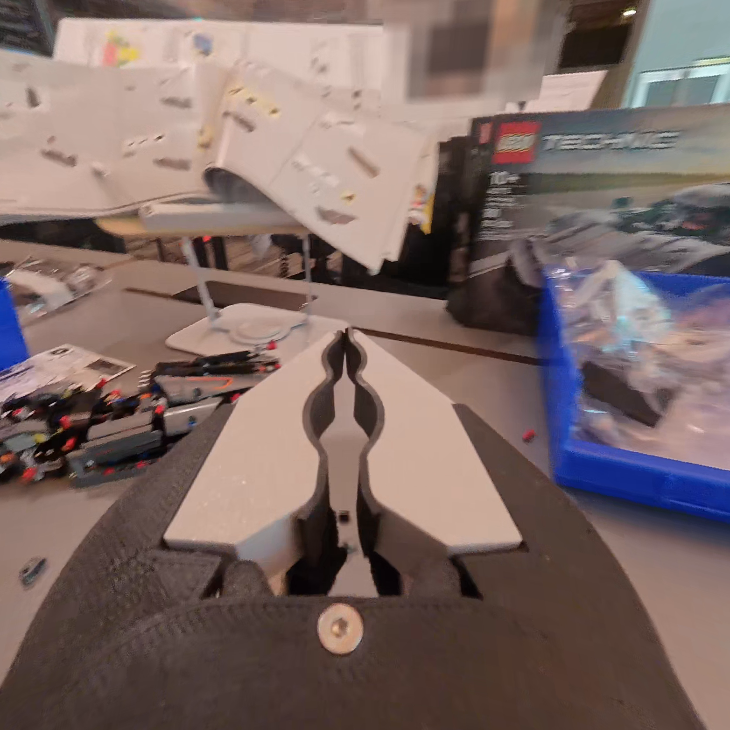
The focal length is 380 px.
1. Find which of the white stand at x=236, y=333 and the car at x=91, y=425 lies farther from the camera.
The white stand
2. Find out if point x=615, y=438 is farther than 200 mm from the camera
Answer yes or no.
Yes
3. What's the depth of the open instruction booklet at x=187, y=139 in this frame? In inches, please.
About 16.4 in
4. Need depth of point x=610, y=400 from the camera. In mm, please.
About 332 mm
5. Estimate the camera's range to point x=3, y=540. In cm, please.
About 25.0 cm
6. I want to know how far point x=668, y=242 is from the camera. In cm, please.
About 44.1 cm
